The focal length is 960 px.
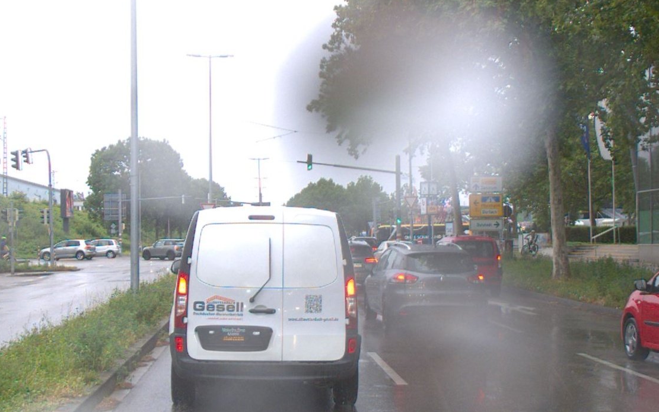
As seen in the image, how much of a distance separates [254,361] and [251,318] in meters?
0.36

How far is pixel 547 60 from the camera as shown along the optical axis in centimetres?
2749

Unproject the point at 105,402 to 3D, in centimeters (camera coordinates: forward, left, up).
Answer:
(839, 198, -167)

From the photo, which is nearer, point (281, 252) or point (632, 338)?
point (281, 252)

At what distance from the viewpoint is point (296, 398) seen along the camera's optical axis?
8.71 meters

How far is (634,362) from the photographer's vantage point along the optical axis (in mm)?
12334

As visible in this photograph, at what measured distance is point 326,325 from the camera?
830 centimetres

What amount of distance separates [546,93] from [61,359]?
2064 centimetres

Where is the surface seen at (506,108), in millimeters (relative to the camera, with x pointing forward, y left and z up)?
(37287, -6787, 3572)

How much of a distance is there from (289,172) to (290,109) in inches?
20.6

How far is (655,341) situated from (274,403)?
628 cm

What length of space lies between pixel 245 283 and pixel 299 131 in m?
1.33

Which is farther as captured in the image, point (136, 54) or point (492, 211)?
point (492, 211)

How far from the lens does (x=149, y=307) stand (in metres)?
14.1

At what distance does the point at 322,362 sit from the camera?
8261 millimetres

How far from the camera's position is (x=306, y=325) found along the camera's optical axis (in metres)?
8.29

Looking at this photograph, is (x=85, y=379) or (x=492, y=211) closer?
(x=85, y=379)

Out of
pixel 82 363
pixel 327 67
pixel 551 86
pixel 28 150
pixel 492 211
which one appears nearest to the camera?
pixel 82 363

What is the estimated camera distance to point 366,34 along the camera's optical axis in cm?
3232

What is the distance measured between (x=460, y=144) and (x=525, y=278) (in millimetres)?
11431

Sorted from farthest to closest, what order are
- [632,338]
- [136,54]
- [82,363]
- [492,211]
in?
1. [492,211]
2. [136,54]
3. [632,338]
4. [82,363]

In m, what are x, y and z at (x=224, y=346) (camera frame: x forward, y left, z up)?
(8.18, 0.90, -1.15)

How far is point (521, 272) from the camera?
108ft
